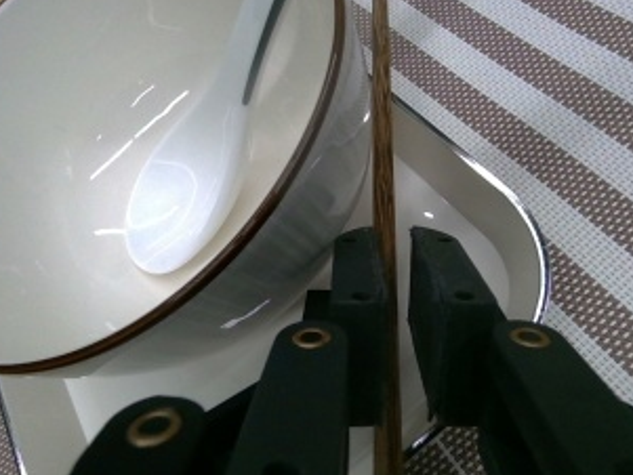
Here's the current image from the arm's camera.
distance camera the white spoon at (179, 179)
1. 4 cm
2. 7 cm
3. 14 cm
3
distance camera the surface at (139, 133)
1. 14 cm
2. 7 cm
1
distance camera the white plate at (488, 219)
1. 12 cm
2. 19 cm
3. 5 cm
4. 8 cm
1
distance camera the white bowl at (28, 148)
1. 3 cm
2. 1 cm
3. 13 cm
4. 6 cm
3
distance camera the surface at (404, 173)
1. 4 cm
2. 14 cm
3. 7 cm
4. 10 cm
2
